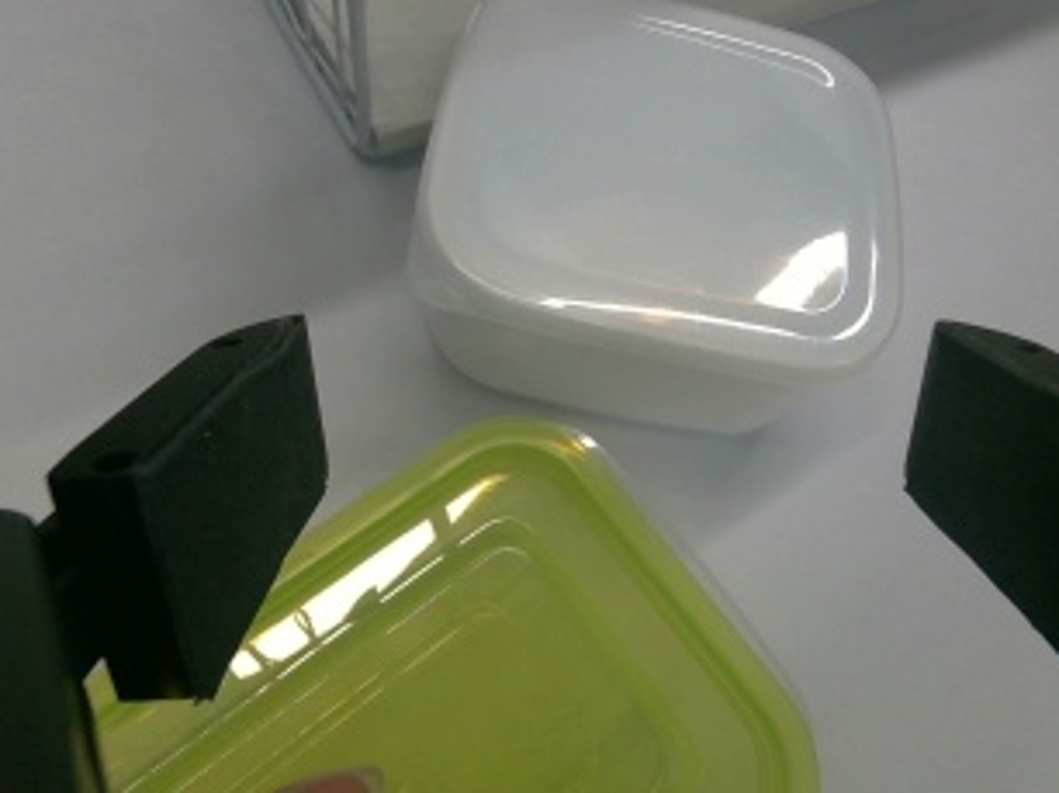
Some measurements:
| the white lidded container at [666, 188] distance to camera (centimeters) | 19.0 |
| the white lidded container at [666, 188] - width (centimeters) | 12.2 |
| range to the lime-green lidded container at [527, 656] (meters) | 0.197 |
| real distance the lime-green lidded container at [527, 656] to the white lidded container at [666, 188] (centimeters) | 12.6 |
